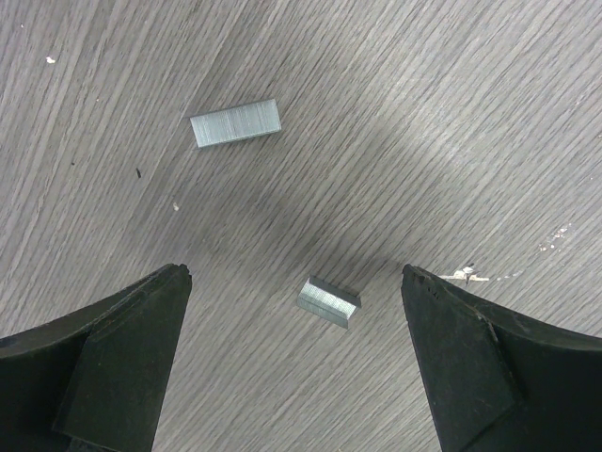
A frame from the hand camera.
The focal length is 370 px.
what sideways move puts the gripper in line with the longer staple strip located at 254,120?

Left 0.6 in.

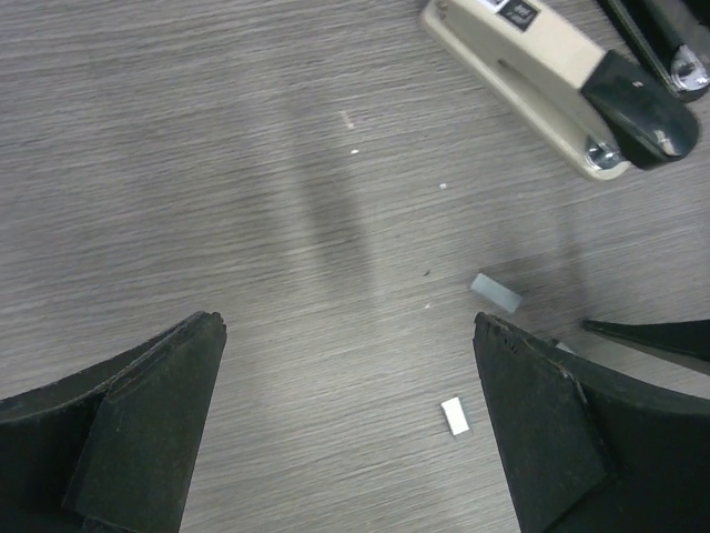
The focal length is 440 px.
what sideways move puts the gripper in line with the stapler located at 597,108?

Right 4.8 in.

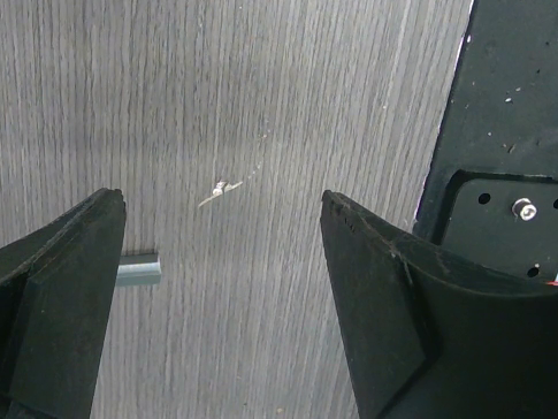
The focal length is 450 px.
what sideways move puts the gripper in line with the silver screw located at 525,211?

Right 6.0 in.

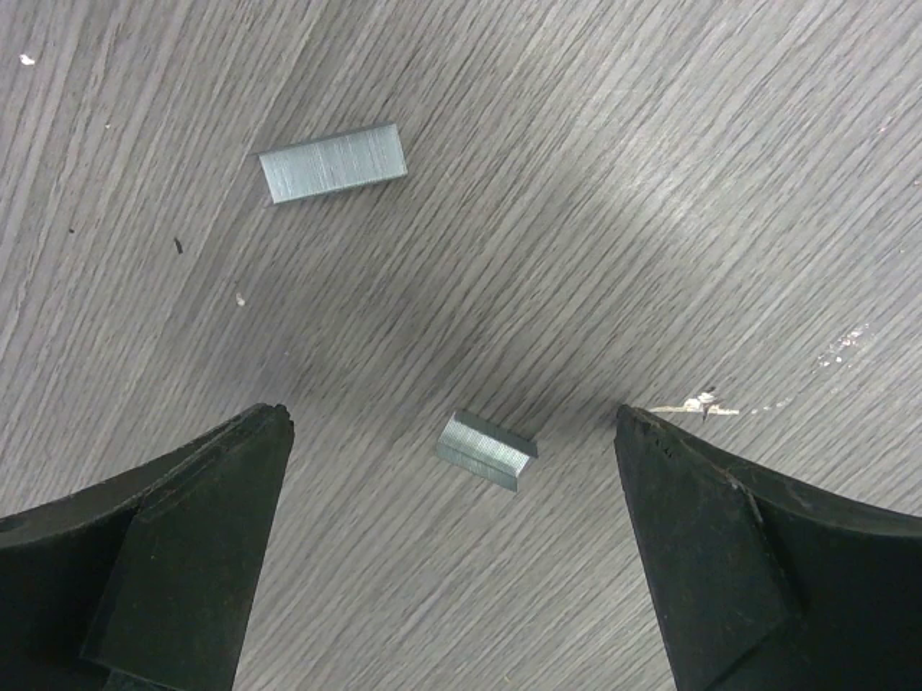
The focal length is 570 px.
what sideways move puts the gripper in line with the longer staple strip located at 363,157?

Left 0.8 in.

